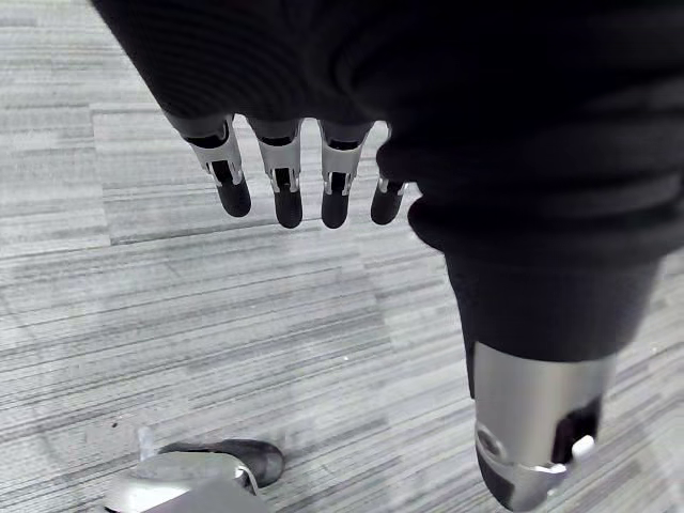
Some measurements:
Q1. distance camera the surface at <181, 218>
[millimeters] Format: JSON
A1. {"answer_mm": 589}

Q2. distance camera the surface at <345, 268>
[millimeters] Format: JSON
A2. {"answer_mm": 650}

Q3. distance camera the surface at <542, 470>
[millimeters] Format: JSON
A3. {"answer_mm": 102}

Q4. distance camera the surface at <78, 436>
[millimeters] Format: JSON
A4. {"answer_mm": 438}

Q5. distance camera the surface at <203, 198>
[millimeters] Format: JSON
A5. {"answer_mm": 616}

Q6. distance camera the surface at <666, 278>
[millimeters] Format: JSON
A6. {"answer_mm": 963}

